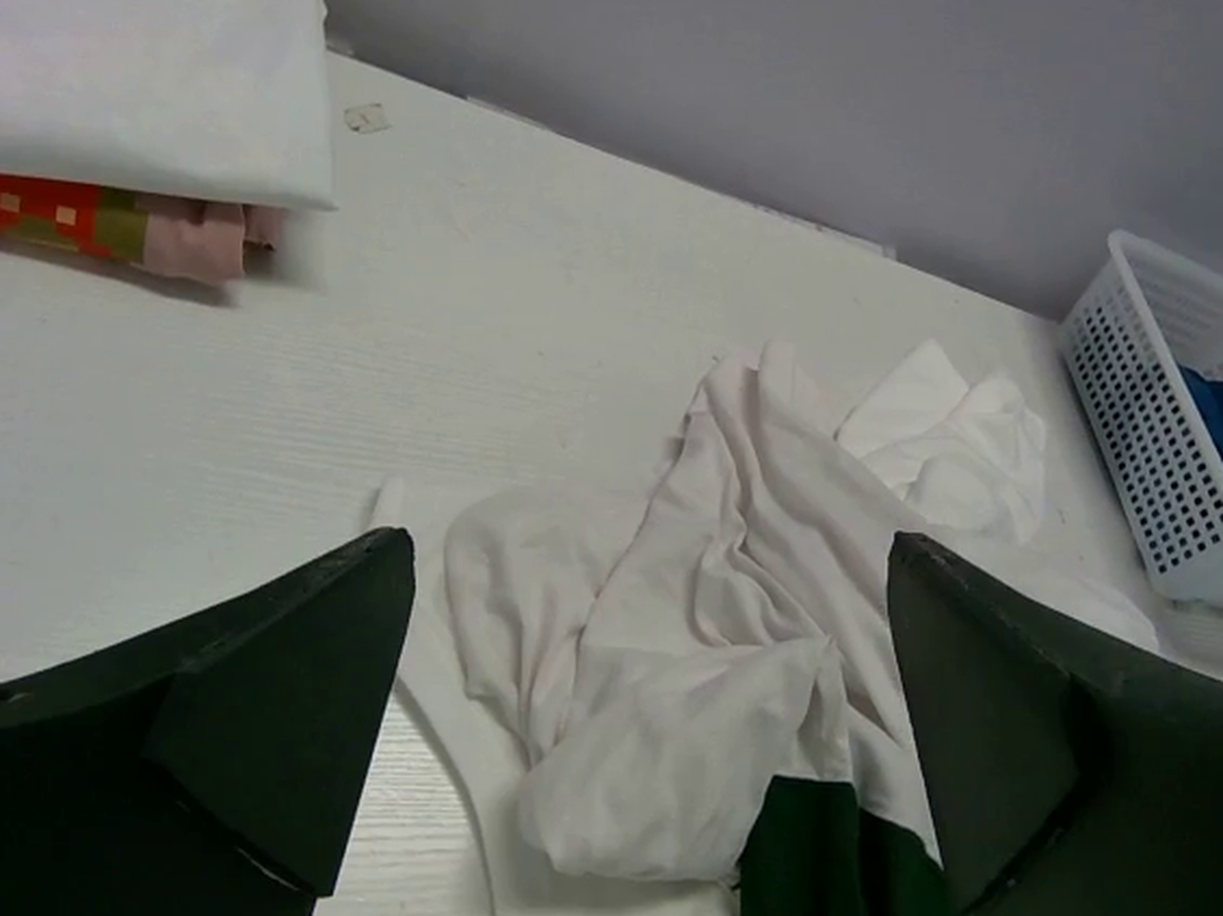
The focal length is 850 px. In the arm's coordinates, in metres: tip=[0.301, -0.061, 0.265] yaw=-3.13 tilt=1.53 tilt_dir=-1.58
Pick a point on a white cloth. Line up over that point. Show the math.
White cloth: pixel (161, 46)
Spot straight below the gripper: (349, 829)
Gap right in the picture ≈ -0.172 m
Gap up in the picture ≈ 0.308 m
Picture right, in the arm's axes = (cos(yaw), sin(yaw)) = (cos(-3.13), sin(-3.13)) = (-1.000, -0.012)
Picture up, in the arm's axes = (-sin(yaw), cos(yaw)) = (0.012, -1.000)
Move = gap right × picture right + gap up × picture up = -0.172 × (-1.000, -0.012) + 0.308 × (0.012, -1.000) = (0.176, -0.306) m
Target = tip + move = (0.301, -0.061) + (0.176, -0.306) = (0.477, -0.367) m
Distance to move = √(0.176² + (-0.306)²) = 0.353 m
Lined up before the move (within 0.02 m)? 0.353 ≥ 0.02, so no
